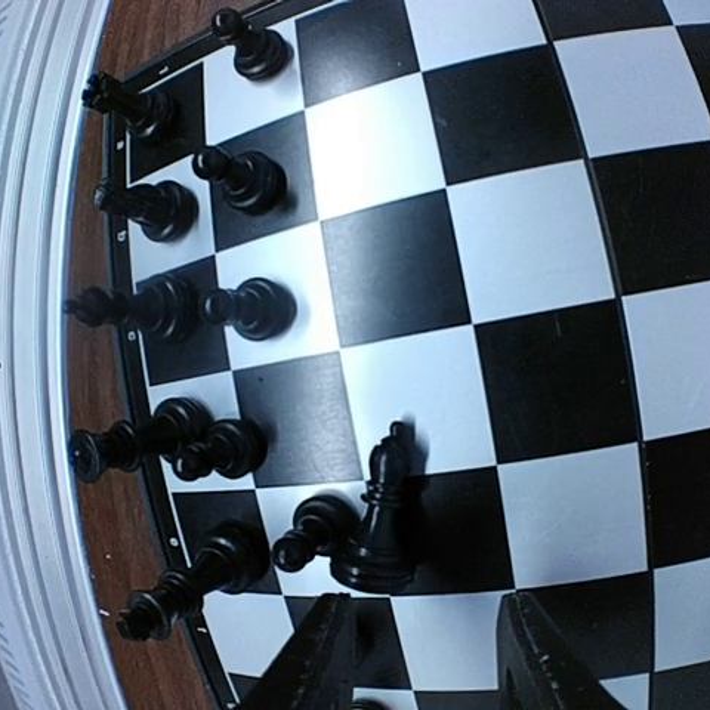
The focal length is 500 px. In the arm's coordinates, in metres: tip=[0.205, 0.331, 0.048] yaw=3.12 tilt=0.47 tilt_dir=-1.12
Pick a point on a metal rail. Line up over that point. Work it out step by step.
Metal rail: at (11, 445)
Going straight down, the gripper lands at: (445, 578)
Gap right in the image ≈ -0.205 m
Gap up in the image ≈ 0.016 m
Image right, in the arm's axes = (cos(yaw), sin(yaw)) = (cos(3.12), sin(3.12)) = (-1.000, 0.022)
Image up, in the arm's axes = (-sin(yaw), cos(yaw)) = (-0.022, -1.000)
Move = gap right * image right + gap up * image up = -0.205 * (-1.000, 0.022) + 0.016 * (-0.022, -1.000) = (0.205, -0.021) m
Target = tip + move = (0.205, 0.331) + (0.205, -0.021) = (0.410, 0.310) m
Length of the move = sqrt(0.205^2 + (-0.021)^2) = 0.206 m
Lined up to begin with (within 0.02 m)? 0.206 >= 0.02, so no
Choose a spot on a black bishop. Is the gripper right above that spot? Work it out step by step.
Black bishop: at (383, 511)
Going straight down, the gripper lands at: (445, 578)
Gap right in the image ≈ -0.012 m
Gap up in the image ≈ 0.019 m
Image right, in the arm's axes = (cos(yaw), sin(yaw)) = (cos(3.12), sin(3.12)) = (-1.000, 0.022)
Image up, in the arm's axes = (-sin(yaw), cos(yaw)) = (-0.022, -1.000)
Move = gap right * image right + gap up * image up = -0.012 * (-1.000, 0.022) + 0.019 * (-0.022, -1.000) = (0.012, -0.019) m
Target = tip + move = (0.205, 0.331) + (0.012, -0.019) = (0.217, 0.312) m
Length of the move = sqrt(0.012^2 + (-0.019)^2) = 0.022 m
Lined up (within 0.02 m)? 0.022 >= 0.02, so no
